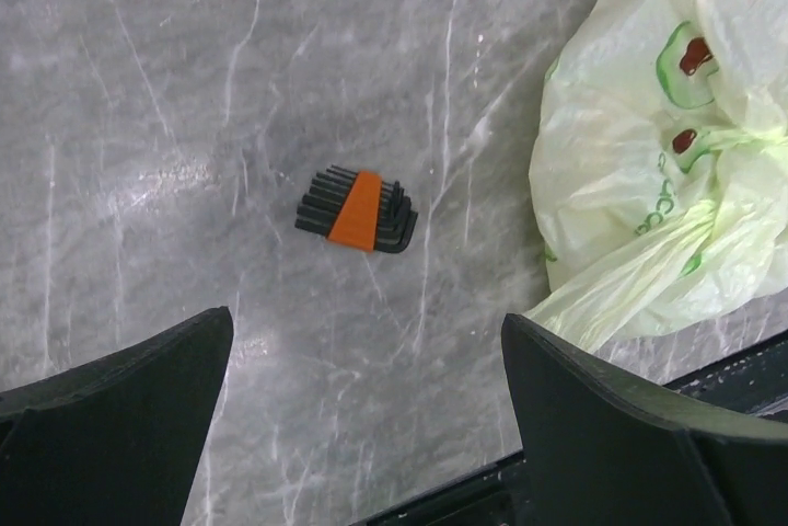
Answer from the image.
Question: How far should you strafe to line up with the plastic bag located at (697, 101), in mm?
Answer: right by 187

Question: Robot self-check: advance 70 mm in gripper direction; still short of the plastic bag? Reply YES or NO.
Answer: YES

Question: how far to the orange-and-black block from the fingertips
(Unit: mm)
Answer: 167

